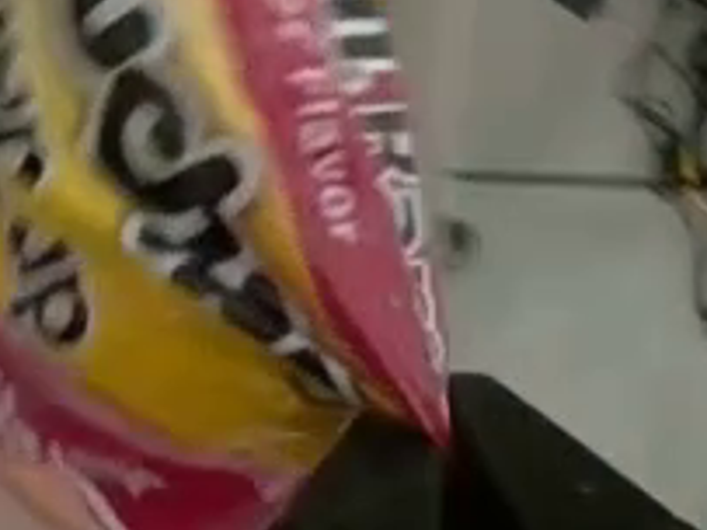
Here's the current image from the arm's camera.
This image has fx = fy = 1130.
Find the distance between point (468, 479) and the camera.
a: 2.0 centimeters
b: 4.2 centimeters
c: 18.3 centimeters
d: 8.7 centimeters
d: 8.7 centimeters
Tell me the distance from the viewpoint to point (189, 319).
a: 9.9 centimeters
b: 20.0 centimeters
c: 4.9 centimeters
a: 9.9 centimeters
Would point (332, 193) be farther from the viewpoint than point (510, 217)?
a: No
b: Yes
a: No
Point (541, 19) — depth?
a: 187.9 centimeters
b: 65.6 centimeters
c: 111.1 centimeters
a: 187.9 centimeters
So how far away from us is point (304, 169) in this picture?
a: 9.1 centimeters
b: 5.1 centimeters
c: 2.9 centimeters
a: 9.1 centimeters
Distance, point (468, 479) to point (541, 19)?
a: 186.7 centimeters
b: 350.0 centimeters
c: 656.2 centimeters
d: 99.5 centimeters
a: 186.7 centimeters
I want to know how far point (57, 462) is from the camera.
a: 4.5 centimeters
b: 11.5 centimeters
c: 18.2 centimeters
d: 7.2 centimeters
b: 11.5 centimeters
